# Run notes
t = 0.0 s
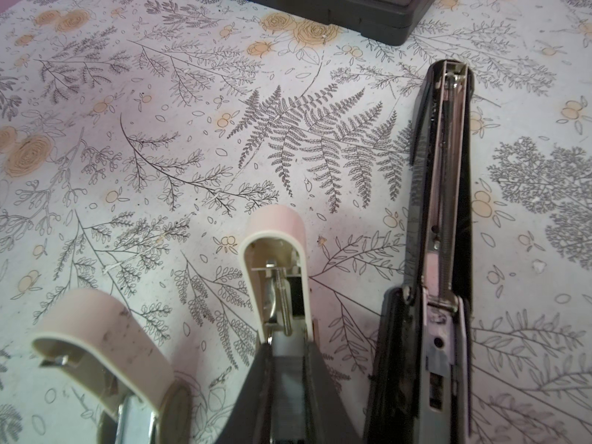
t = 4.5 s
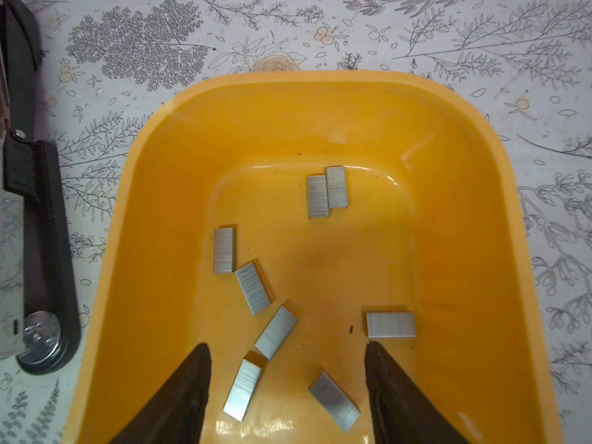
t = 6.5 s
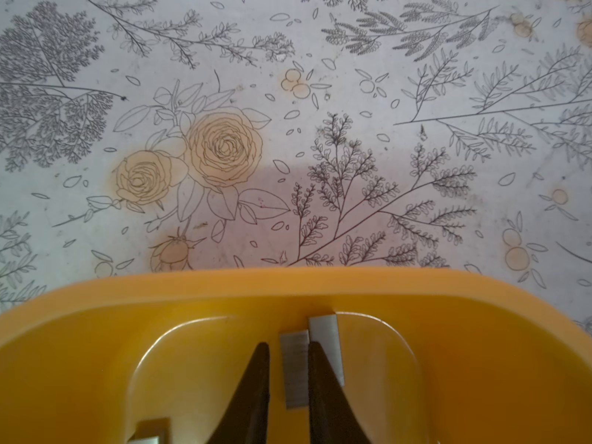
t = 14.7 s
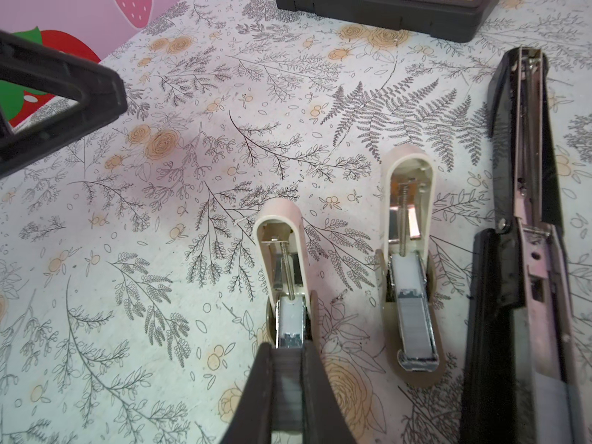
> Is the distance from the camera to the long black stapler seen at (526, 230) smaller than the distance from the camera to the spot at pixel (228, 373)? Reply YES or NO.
YES
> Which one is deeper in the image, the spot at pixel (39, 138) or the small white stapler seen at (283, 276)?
the small white stapler seen at (283, 276)
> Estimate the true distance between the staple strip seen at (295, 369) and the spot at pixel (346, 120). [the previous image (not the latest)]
0.116 meters
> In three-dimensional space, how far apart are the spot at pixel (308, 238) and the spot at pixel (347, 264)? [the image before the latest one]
0.022 meters
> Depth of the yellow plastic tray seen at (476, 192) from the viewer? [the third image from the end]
0.113 meters
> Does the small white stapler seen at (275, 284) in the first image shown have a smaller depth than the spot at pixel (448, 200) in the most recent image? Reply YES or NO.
YES
